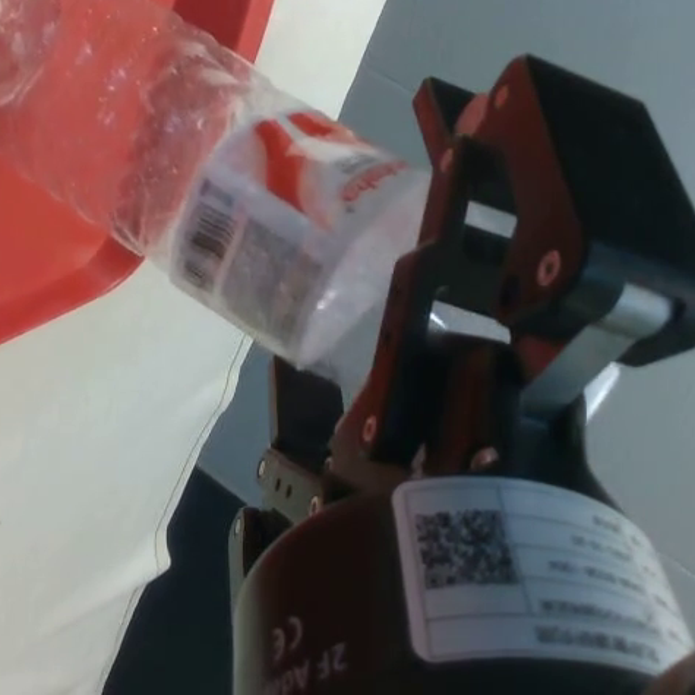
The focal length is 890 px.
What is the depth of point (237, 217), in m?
0.24
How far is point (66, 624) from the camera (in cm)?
78.2
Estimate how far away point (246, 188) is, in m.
0.24
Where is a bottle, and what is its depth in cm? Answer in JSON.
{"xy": [274, 215], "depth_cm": 23.6}
